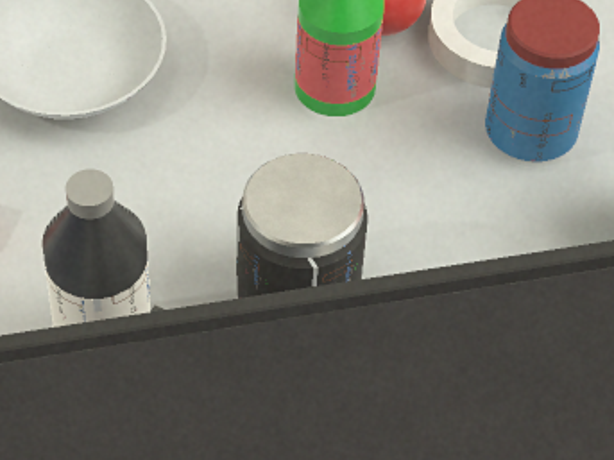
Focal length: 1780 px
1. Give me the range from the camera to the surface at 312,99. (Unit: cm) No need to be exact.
138 centimeters
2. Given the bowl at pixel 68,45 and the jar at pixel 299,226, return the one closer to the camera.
the jar
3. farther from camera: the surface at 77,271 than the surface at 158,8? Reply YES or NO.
NO
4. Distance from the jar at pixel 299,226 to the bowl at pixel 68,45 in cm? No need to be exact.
34 centimeters
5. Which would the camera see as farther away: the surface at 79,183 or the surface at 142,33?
the surface at 142,33
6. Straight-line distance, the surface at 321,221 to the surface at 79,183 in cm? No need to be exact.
17 centimeters
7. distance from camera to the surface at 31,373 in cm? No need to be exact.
72 centimeters
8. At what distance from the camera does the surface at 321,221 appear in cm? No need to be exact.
119 centimeters
